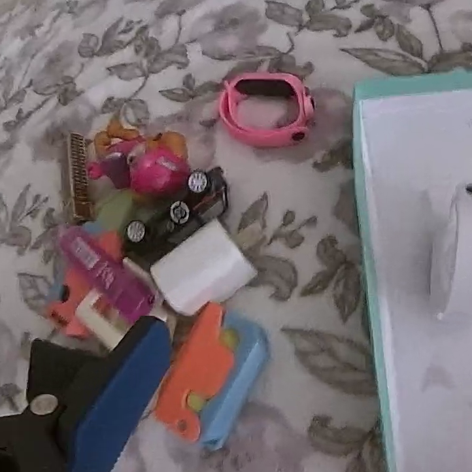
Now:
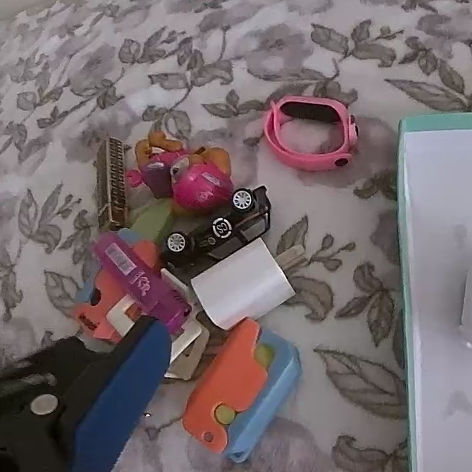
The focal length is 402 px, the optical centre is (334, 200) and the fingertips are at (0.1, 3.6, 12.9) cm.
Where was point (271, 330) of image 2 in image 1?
[236, 313]
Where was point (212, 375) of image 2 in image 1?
[181, 363]
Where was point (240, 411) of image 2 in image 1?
[210, 397]
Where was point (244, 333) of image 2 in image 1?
[208, 318]
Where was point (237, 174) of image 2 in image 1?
[194, 157]
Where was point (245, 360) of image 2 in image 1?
[211, 345]
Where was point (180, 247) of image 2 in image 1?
[139, 235]
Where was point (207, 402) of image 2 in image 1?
[178, 390]
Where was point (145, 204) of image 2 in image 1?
[107, 196]
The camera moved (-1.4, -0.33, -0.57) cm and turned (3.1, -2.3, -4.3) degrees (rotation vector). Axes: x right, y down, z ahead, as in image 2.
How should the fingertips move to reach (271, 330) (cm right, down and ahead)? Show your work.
Match in image 1: (236, 313)
Lens distortion: too large to triangulate
Estimated depth ≈ 19.2 cm
Right of the camera ≈ -3.1 cm
Down from the camera ≈ 6.5 cm
Offset = (right, down, depth) - fingertips = (-3.1, 6.5, 19.2) - (0.1, 3.6, 12.9) = (-3.2, 2.9, 6.3) cm
Would the fingertips close on that exact spot? no
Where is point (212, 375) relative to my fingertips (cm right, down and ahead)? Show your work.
Match in image 1: (181, 363)
Lens distortion: too large to triangulate
Estimated depth ≈ 18.1 cm
Right of the camera ≈ -6.1 cm
Down from the camera ≈ 8.7 cm
Offset = (right, down, depth) - fingertips = (-6.1, 8.7, 18.1) - (0.1, 3.6, 12.9) = (-6.2, 5.1, 5.2) cm
Would the fingertips close on that exact spot? no
